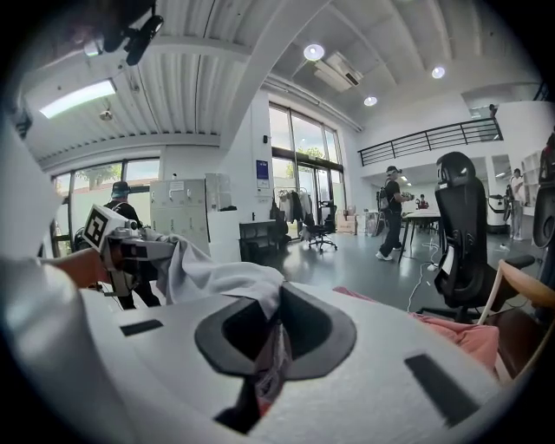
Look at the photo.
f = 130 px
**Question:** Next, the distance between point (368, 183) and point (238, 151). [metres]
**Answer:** 6.2 m

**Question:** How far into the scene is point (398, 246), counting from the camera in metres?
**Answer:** 2.1 m

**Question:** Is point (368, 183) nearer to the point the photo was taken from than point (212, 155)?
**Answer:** no

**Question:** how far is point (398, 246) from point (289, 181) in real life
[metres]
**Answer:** 3.2 m

